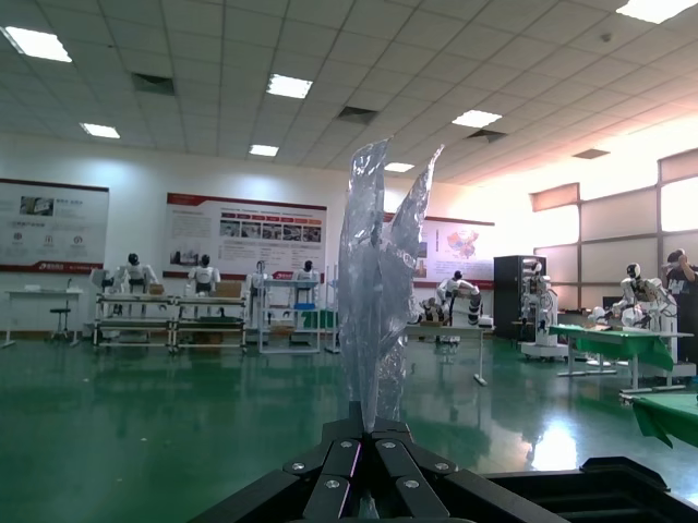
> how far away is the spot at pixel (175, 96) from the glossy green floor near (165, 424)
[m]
4.51m
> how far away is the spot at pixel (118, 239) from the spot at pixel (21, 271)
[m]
1.52m
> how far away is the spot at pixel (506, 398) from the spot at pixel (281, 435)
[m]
2.41m
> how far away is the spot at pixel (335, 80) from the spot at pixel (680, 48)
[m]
3.87m
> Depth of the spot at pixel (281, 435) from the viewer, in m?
3.16m
